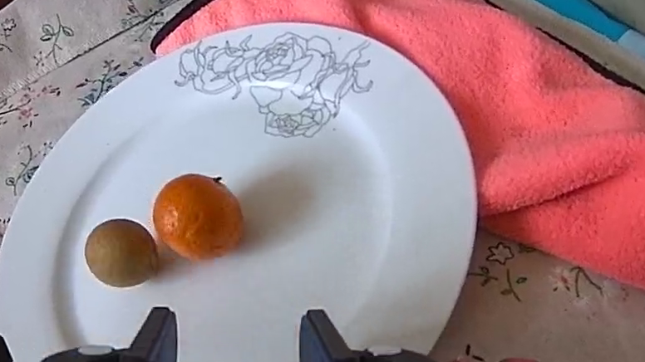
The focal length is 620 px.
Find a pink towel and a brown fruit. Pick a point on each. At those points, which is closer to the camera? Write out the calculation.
Pink towel: pixel (589, 176), depth: about 17.1 cm
Brown fruit: pixel (118, 251), depth: about 23.5 cm
Comparison: 17.1 < 23.5
Closer: pink towel
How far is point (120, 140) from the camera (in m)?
0.292
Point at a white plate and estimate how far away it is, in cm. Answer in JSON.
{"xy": [345, 157], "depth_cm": 23.6}
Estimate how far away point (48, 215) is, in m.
0.280
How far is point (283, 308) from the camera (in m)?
0.210
